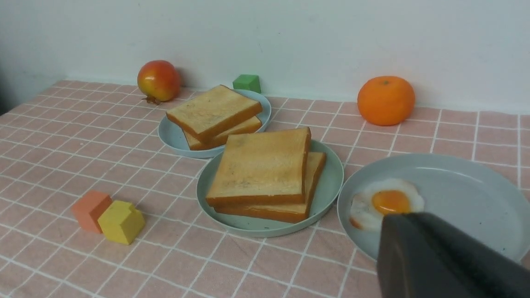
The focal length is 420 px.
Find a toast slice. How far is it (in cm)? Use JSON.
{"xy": [262, 167], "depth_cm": 50.4}
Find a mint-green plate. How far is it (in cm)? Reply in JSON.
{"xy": [245, 226], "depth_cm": 48.7}
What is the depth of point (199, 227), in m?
0.503
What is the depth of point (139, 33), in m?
0.792
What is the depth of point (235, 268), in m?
0.442
